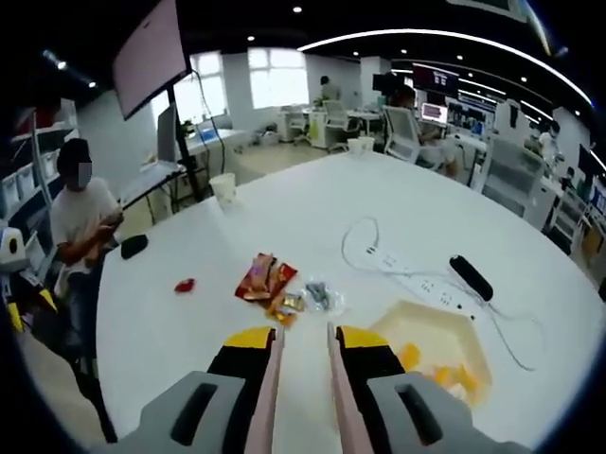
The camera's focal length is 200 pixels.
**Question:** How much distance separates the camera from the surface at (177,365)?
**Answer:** 19.9 centimeters

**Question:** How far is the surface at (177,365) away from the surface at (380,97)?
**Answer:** 401.3 centimeters

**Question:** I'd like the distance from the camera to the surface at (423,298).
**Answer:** 26.9 centimeters

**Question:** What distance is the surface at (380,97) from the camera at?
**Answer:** 281.4 centimeters

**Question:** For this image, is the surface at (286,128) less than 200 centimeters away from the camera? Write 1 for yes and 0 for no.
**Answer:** 0

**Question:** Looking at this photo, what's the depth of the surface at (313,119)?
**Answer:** 342.9 centimeters

